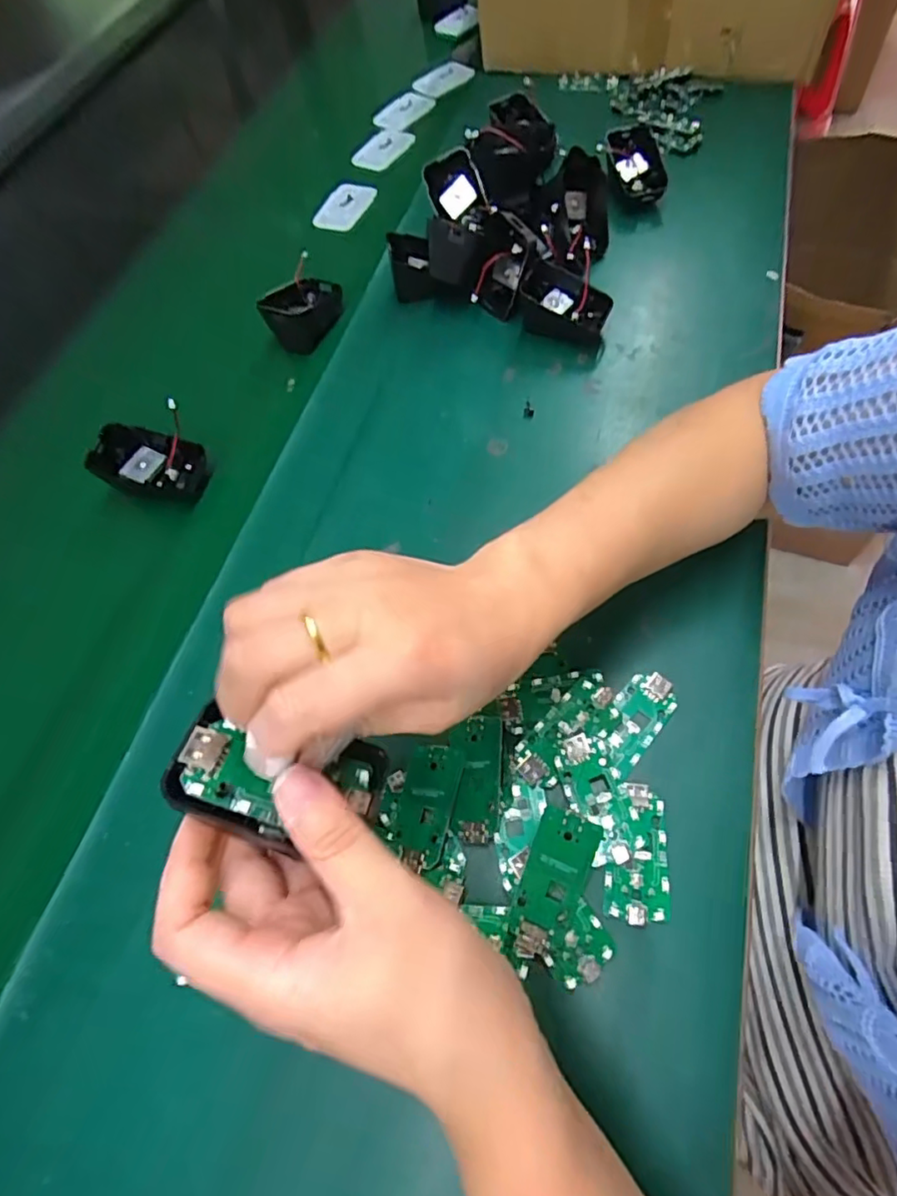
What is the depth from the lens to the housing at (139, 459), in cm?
41.1
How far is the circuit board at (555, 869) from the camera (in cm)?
28.2
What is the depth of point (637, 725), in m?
0.318
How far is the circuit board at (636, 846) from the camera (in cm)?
29.2
